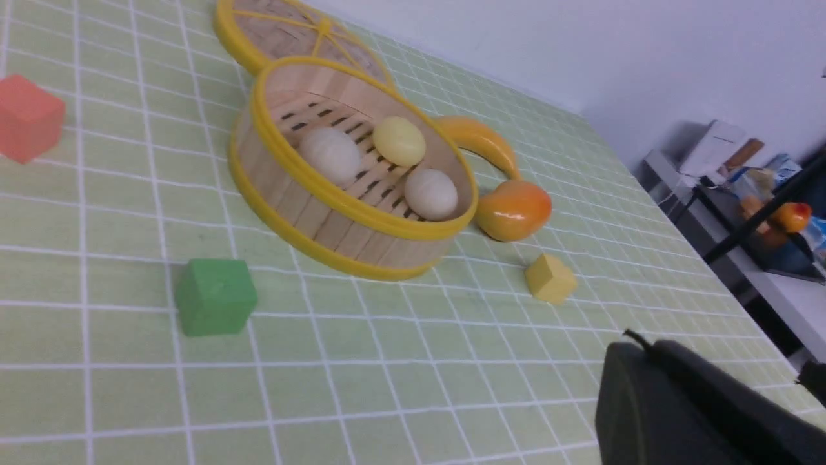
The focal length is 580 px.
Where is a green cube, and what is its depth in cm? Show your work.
Pixel: (216, 298)
Edge pixels: (175, 297), (257, 297)
Apparent span = 257 − 175 = 82 px
Real span ≈ 5.1 cm
Distance from the camera = focal length × real span / apparent span = 580 × 5.1 / 82 = 36.1 cm
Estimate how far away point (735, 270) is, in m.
1.24
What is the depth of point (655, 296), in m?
0.82
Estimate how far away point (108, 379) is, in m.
0.32
